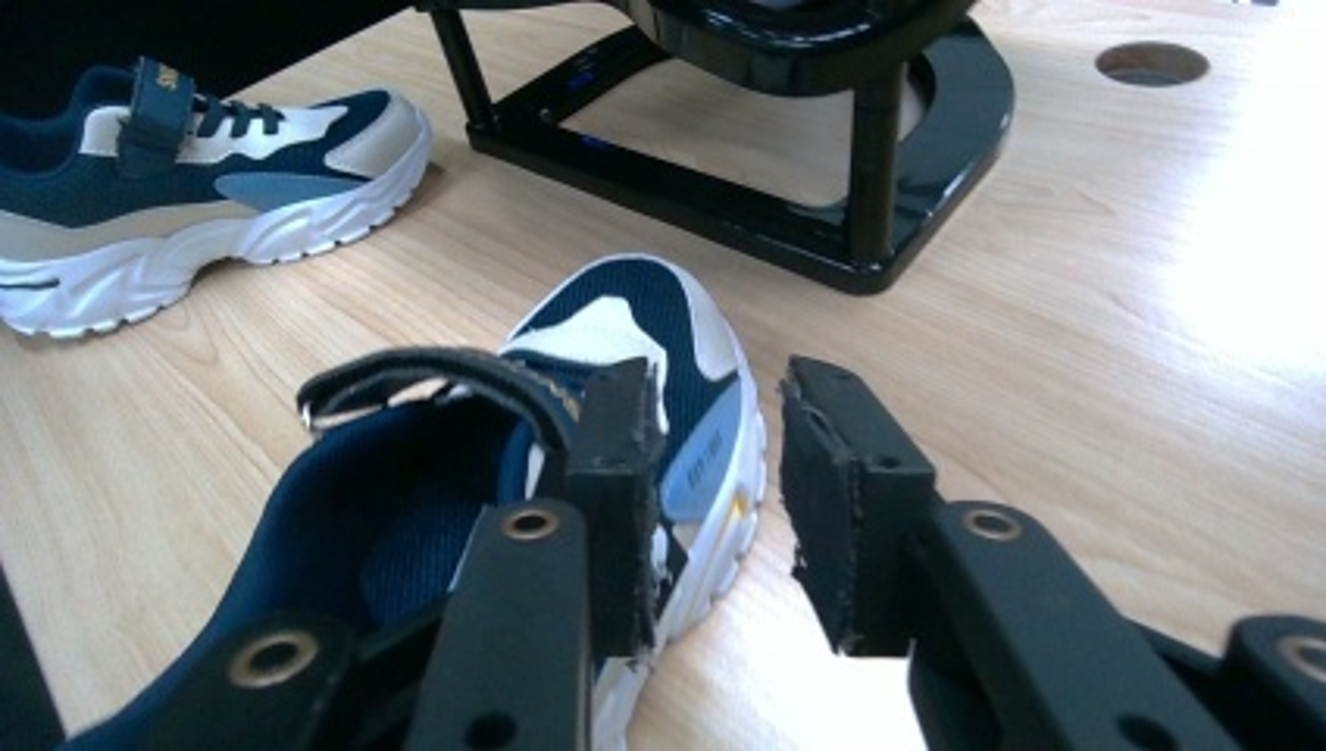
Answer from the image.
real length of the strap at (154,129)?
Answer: 51mm, roughly.
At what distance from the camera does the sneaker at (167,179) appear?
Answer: Somewhere near 310mm.
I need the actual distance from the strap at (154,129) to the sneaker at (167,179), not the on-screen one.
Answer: ~25mm
